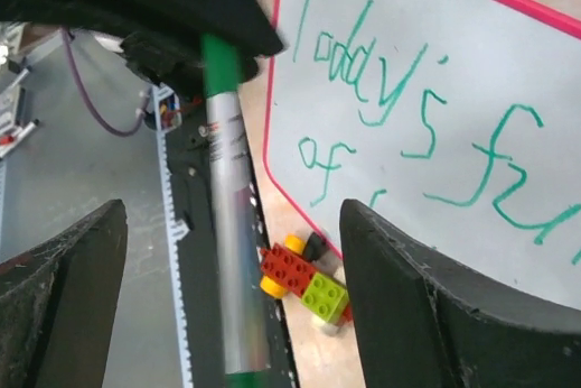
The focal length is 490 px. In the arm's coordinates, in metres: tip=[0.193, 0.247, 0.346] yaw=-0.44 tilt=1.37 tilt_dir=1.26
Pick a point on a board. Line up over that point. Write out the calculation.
Board: at (515, 132)
Spot straight below the gripper: (248, 216)
Error right in the picture: about 0.086 m
Error up in the picture: about 0.070 m
Picture right, in the arm's axes = (cos(yaw), sin(yaw)) = (cos(-0.44), sin(-0.44)) = (0.905, -0.426)
Picture up, in the arm's axes = (-sin(yaw), cos(yaw)) = (0.426, 0.905)
Move = error right * picture right + error up * picture up = 0.086 * (0.905, -0.426) + 0.070 * (0.426, 0.905) = (0.108, 0.027) m
Goal = tip + move = (0.193, 0.247) + (0.108, 0.027) = (0.301, 0.274) m
Distance to move = sqrt(0.108^2 + 0.027^2) = 0.111 m
Lined up before moving (within 0.02 m)? 0.111 >= 0.02, so no
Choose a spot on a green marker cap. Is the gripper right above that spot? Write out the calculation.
Green marker cap: at (245, 382)
Spot straight below the gripper: (248, 216)
Error right in the picture: about -0.003 m
Error up in the picture: about -0.048 m
Picture right, in the arm's axes = (cos(yaw), sin(yaw)) = (cos(-0.44), sin(-0.44)) = (0.905, -0.426)
Picture up, in the arm's axes = (-sin(yaw), cos(yaw)) = (0.426, 0.905)
Move = error right * picture right + error up * picture up = -0.003 * (0.905, -0.426) + (-0.048) * (0.426, 0.905) = (-0.023, -0.042) m
Goal = tip + move = (0.193, 0.247) + (-0.023, -0.042) = (0.170, 0.205) m
Distance to move = sqrt((-0.023)^2 + (-0.042)^2) = 0.048 m
Lined up (within 0.02 m)? 0.048 >= 0.02, so no
